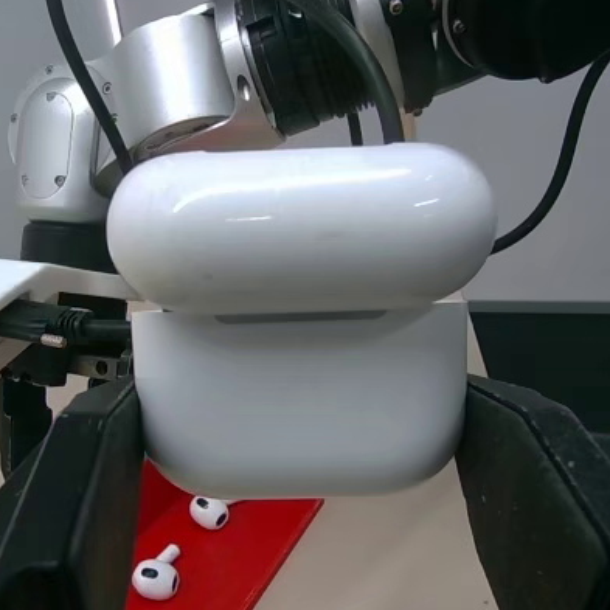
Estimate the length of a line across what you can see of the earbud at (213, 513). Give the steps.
Actual size ~ 1.8 cm
Endpoints: (190, 511), (229, 515)
Size in pixels = sqrt((229 - 190)**2 + (515 - 511)**2) = 39 px
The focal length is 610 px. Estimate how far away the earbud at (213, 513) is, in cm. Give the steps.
Distance = focal length * actual size / size in pixels = 610 * 1.8 / 39 = 28.2 cm
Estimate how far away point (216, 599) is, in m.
0.23
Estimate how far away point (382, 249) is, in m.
0.07
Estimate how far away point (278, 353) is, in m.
0.09
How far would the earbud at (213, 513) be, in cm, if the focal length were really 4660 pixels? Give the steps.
Distance = focal length * actual size / size in pixels = 4660 * 1.8 / 39 = 215.1 cm
